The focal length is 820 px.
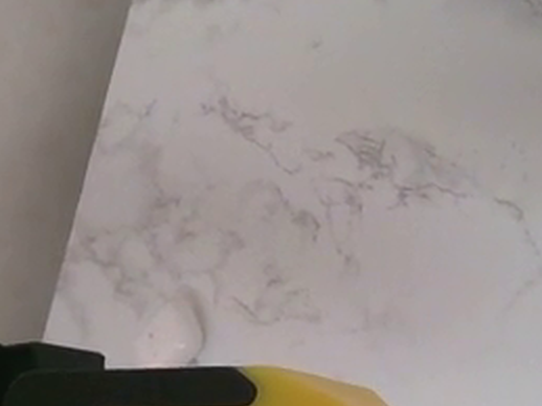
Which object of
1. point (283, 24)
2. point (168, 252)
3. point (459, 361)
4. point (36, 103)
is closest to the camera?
point (459, 361)

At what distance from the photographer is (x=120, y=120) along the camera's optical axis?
0.672m

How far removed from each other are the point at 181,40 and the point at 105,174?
5.06 inches

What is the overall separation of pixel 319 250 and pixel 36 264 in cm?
37.1

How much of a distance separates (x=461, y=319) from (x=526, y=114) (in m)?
0.101

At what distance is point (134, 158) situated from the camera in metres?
0.645

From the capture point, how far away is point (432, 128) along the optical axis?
43.6 cm

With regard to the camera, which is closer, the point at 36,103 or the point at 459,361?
the point at 459,361

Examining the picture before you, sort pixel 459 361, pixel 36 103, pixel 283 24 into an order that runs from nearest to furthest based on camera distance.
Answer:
pixel 459 361 → pixel 283 24 → pixel 36 103

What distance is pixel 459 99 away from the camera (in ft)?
1.402

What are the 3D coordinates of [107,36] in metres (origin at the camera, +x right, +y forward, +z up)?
(-0.152, 0.764, 0.153)

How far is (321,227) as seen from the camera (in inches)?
18.91

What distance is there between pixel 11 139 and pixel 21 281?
0.434 ft

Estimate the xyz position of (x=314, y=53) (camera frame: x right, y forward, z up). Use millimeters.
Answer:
(26, 514, 91)

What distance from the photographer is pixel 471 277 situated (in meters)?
0.399

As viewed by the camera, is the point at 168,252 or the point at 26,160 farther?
the point at 26,160

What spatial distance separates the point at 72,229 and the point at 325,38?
1.006 ft

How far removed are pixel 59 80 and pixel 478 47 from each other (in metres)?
0.431

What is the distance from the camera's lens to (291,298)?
1.595 ft

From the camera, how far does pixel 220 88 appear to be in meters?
0.579

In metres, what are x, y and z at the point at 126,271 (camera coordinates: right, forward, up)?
(-0.112, 0.624, -0.053)

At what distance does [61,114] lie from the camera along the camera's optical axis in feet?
2.447
